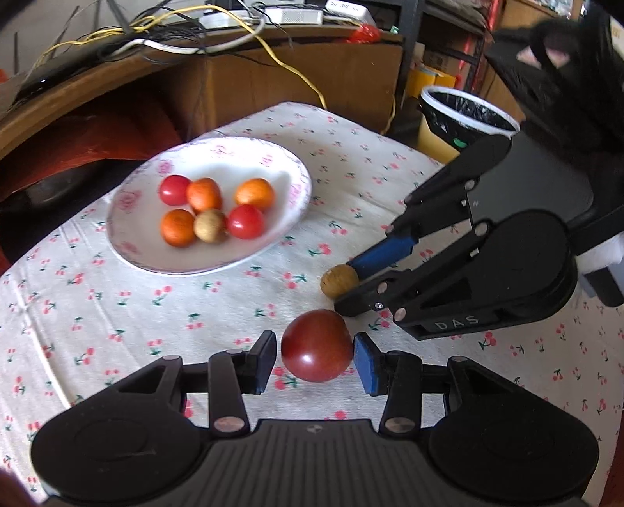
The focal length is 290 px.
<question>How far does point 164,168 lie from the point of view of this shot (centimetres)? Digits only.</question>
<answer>26.4</answer>
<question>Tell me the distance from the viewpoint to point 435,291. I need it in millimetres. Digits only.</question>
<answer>123</answer>
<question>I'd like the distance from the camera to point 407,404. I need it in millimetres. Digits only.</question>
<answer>69</answer>
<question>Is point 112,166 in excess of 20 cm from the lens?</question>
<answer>yes</answer>
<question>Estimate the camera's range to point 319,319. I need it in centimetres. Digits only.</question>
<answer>14.2</answer>
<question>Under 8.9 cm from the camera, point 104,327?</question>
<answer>no</answer>
